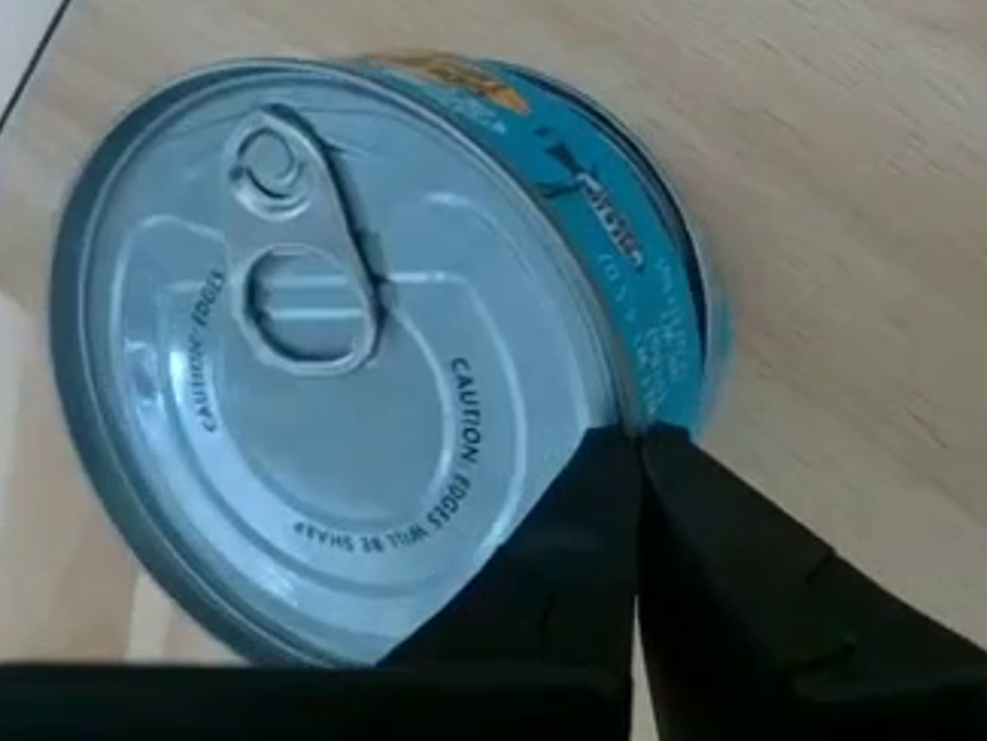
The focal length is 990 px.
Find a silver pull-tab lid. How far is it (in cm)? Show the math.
Pixel: (286, 220)
Opposite edges: (240, 123), (328, 376)
Apparent size = sqrt((328 - 240)^2 + (376 - 123)^2) = 268 px
Actual size ≈ 3.2 cm
Depth = focal length * actual size / apparent size = 990 * 3.2 / 268 = 11.8 cm
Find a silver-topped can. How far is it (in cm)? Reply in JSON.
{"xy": [381, 290], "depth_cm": 11.9}
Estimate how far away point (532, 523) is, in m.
0.08
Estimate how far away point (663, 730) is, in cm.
9.0
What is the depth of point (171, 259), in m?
0.13
